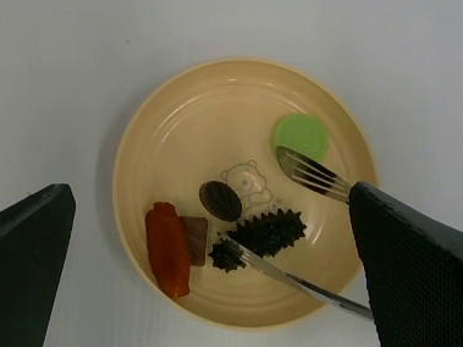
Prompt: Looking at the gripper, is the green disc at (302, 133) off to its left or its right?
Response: right

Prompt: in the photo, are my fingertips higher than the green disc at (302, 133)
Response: no

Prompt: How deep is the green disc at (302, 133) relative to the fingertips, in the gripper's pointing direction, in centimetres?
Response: 16.4

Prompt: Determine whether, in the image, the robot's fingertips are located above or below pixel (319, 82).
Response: below

